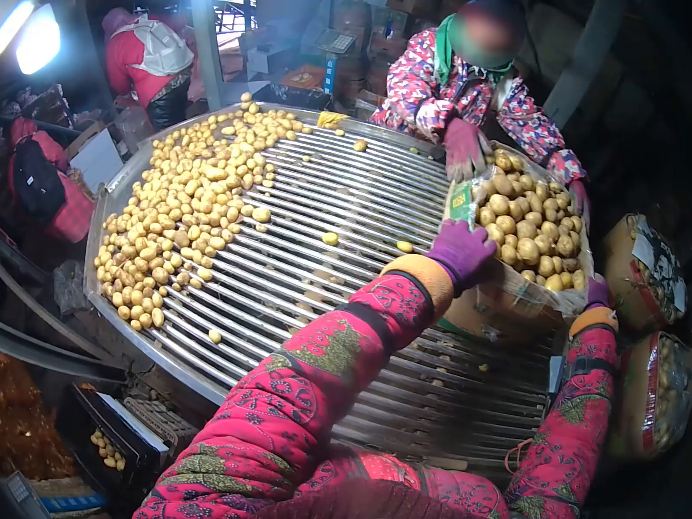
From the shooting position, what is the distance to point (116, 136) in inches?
49.21

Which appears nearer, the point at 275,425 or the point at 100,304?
the point at 275,425

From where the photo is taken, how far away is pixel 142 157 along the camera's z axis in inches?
32.09

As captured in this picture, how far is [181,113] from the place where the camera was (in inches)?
54.78

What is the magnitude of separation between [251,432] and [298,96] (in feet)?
5.07

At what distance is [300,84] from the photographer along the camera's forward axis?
1472 mm

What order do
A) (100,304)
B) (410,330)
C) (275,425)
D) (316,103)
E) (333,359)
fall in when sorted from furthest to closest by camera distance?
(316,103)
(100,304)
(410,330)
(333,359)
(275,425)

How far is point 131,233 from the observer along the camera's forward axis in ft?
1.97

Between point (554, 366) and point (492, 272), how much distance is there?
20.1 centimetres

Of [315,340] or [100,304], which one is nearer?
[315,340]

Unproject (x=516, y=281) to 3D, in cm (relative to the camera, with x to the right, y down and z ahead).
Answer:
(28.9, 3.6, 38.5)

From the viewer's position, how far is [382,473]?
8.22 inches

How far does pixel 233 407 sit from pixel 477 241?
377mm

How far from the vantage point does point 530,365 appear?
559 millimetres

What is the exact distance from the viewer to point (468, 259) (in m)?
0.36

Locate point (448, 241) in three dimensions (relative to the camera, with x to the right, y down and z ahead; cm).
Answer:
(15.4, -2.8, 38.1)

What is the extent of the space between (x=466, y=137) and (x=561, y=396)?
21.23 inches

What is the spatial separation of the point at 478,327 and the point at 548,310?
157mm

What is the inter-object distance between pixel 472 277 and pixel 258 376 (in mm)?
321

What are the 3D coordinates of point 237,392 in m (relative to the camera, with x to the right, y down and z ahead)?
(-0.103, 0.126, 0.215)

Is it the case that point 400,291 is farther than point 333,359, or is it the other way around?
point 400,291

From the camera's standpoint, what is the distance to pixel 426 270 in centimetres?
32.1

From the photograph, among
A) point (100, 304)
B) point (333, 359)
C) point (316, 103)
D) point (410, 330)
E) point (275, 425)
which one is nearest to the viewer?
point (275, 425)
